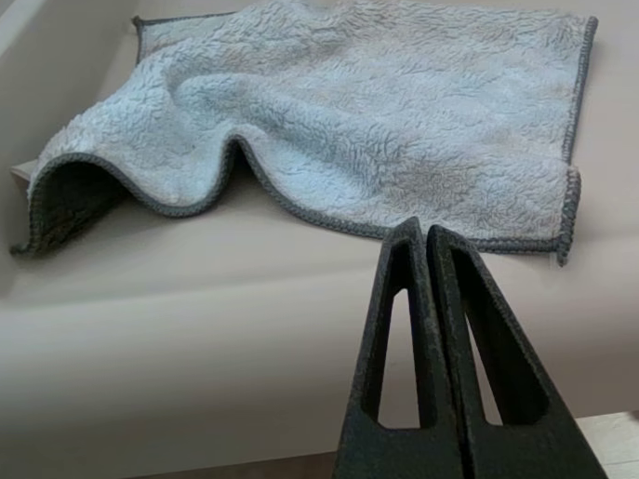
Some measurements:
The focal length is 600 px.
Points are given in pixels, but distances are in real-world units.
Question: How far is the spot at <286, 255> located from the spot at <83, 21>? Round it.
Answer: 20 centimetres

Question: Next, the distance between the spot at <175, 206> and the spot at <574, 127>. Round it.
Answer: 18 centimetres

Question: i need the depth for the spot at <574, 127>
Round it.
Answer: 27 centimetres

Question: What's the length of the vector from the spot at <636, 226> to the spot at <341, 162>? Round it.
Answer: 12 centimetres

Question: the spot at <83, 21> vs the spot at <636, 226>, which is further away
Answer: the spot at <83, 21>

Question: Please tell me the depth of the spot at <286, 255> as seen from the camera. Round it.
Answer: 23 centimetres

Question: Nearer to camera: the spot at <618, 228>, or the spot at <175, 206>?
Answer: the spot at <618, 228>

Question: Where along the depth axis is the spot at <341, 162>, counting from the camera? Round it.
Answer: 26 centimetres

